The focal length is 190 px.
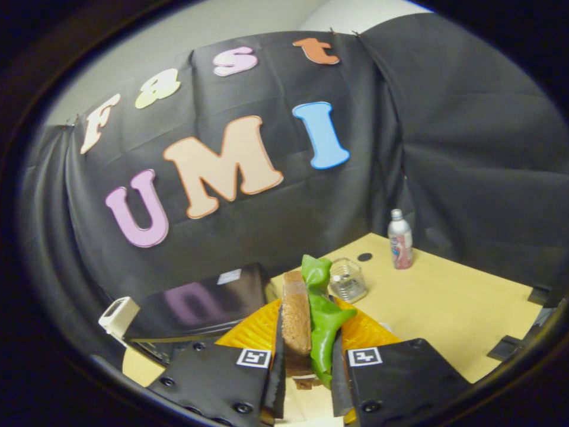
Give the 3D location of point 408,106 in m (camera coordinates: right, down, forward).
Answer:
(0.553, -0.596, 0.642)

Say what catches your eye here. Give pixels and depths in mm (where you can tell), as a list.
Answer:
- toaster oven [193, 305]: 293 mm
- small clear glass jar [348, 280]
- orange plate [368, 332]: 78 mm
- slim bottle [400, 239]: 433 mm
- sandwich [306, 323]: 90 mm

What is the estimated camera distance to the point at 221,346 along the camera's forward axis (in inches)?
2.52

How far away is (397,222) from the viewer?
1.427ft

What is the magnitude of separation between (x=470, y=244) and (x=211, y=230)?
112.3 centimetres

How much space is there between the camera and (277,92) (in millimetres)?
629

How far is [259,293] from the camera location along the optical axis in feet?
0.929

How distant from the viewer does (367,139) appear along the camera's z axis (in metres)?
0.715

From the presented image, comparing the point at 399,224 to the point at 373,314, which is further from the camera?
the point at 399,224

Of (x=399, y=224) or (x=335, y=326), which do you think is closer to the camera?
(x=335, y=326)

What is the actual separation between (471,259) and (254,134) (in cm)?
115.5

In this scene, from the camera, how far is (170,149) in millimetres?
577

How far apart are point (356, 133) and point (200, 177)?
0.641 m

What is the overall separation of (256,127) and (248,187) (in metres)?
0.251

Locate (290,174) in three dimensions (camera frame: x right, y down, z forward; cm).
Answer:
(2.0, -16.1, 68.9)

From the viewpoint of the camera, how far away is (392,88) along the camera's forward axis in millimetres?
656

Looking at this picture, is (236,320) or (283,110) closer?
(236,320)

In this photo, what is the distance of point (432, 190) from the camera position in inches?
28.60
